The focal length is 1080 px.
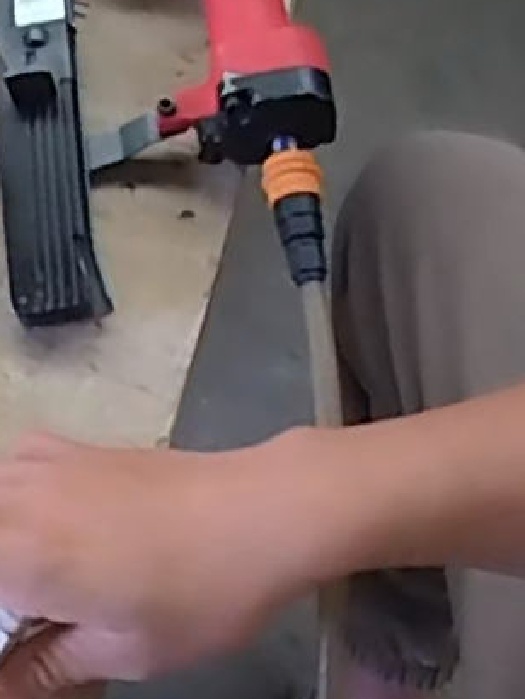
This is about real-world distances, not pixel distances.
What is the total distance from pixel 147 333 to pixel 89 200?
0.081 m

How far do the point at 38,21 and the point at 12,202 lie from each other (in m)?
0.110

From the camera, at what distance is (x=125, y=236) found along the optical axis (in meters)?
0.546

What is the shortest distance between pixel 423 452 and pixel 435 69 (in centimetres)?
120.4

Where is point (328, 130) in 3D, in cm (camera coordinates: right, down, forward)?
(3.3, -10.7, 53.2)

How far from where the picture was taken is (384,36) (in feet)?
5.079

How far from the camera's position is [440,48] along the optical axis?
1.536 m

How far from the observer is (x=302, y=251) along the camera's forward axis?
50.3 cm

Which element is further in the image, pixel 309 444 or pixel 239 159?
pixel 239 159

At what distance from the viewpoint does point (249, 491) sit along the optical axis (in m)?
0.419

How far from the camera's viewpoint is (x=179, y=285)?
537 mm

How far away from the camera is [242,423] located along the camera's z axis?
1233 millimetres

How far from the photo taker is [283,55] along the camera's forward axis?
0.519m

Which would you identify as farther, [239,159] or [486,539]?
[239,159]

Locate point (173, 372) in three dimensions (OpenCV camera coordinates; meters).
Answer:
(-0.043, 0.010, 0.520)

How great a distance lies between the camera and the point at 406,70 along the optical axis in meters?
1.554

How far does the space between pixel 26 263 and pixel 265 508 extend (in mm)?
181

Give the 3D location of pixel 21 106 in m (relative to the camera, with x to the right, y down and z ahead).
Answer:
(-0.124, -0.125, 0.542)

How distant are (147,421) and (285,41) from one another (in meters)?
0.195
